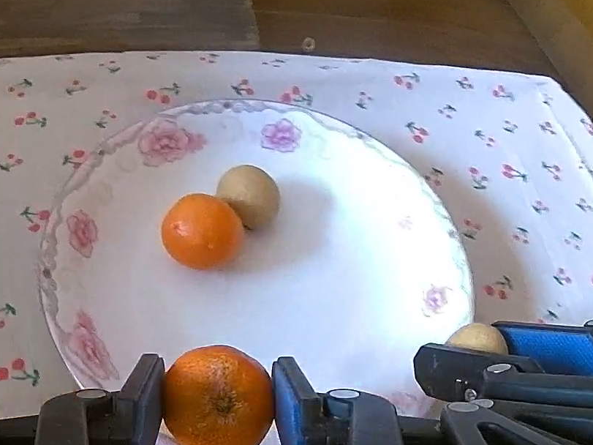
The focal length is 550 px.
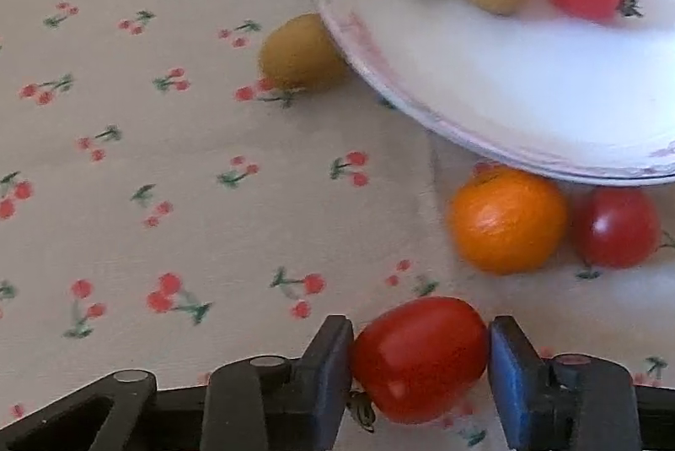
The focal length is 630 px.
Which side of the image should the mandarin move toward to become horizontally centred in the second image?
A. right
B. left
B
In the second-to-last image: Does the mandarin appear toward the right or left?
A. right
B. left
B
